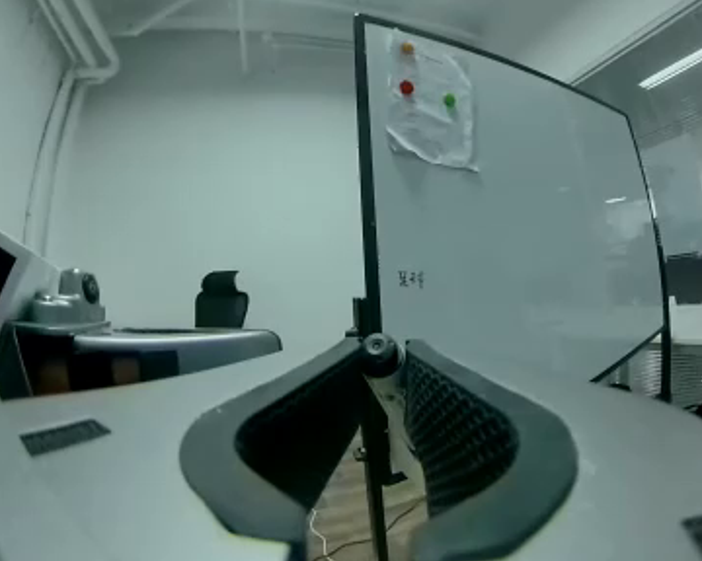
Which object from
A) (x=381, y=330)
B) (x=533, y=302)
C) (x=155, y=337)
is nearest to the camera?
(x=155, y=337)

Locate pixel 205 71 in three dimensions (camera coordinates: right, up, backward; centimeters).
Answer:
(-138.7, 179.2, -210.9)

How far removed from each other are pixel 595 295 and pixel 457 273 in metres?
0.482

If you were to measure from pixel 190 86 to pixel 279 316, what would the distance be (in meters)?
2.128

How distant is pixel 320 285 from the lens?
2.411 meters

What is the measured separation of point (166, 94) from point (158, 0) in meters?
0.929

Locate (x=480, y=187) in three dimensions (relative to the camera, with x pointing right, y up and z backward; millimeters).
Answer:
(256, 176, -524)

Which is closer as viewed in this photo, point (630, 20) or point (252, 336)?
point (252, 336)

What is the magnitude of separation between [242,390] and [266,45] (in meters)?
3.208

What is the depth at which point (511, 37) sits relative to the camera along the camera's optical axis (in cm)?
184.8

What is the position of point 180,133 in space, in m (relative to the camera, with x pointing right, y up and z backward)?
(-1.469, 1.144, -2.109)

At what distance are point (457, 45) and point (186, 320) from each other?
2.405m

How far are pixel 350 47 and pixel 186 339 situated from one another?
10.579 feet

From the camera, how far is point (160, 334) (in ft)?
0.441

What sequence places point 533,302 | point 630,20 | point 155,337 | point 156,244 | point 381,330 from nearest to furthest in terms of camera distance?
point 155,337
point 381,330
point 533,302
point 630,20
point 156,244

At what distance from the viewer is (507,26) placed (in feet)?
6.026

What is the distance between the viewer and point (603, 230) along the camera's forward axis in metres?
0.667

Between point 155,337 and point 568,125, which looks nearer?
point 155,337

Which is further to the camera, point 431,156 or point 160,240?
point 160,240

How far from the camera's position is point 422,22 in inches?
81.10

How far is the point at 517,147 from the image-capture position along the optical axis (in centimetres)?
56.1

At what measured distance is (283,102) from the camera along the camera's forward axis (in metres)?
2.312

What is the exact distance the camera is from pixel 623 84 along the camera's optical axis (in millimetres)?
1127
